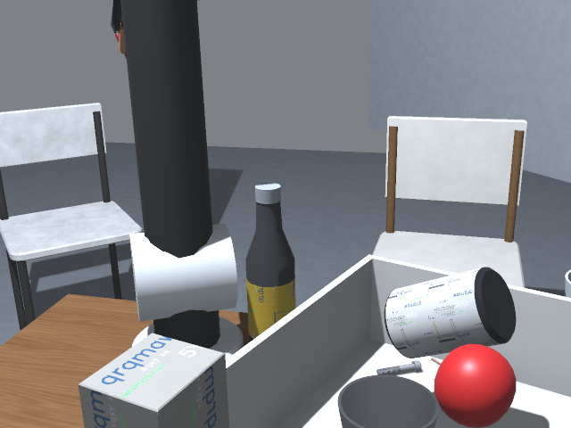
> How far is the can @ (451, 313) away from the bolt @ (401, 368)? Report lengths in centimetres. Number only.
20.0
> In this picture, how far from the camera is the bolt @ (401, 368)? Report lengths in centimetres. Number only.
78.4
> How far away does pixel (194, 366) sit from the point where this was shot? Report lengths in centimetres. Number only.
42.5
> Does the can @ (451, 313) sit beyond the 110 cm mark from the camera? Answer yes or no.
no
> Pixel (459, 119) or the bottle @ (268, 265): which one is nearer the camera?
bottle @ (268, 265)
